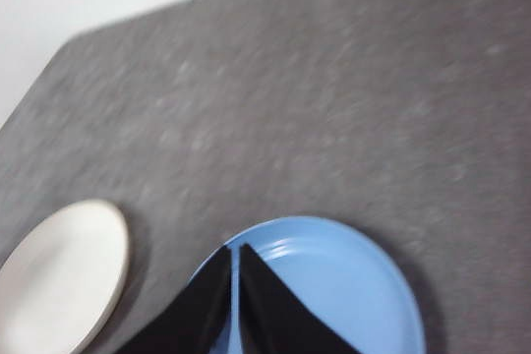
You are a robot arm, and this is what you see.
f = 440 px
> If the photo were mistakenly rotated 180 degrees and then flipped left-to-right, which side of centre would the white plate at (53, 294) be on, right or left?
left
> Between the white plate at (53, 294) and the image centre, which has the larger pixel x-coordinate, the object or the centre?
the centre
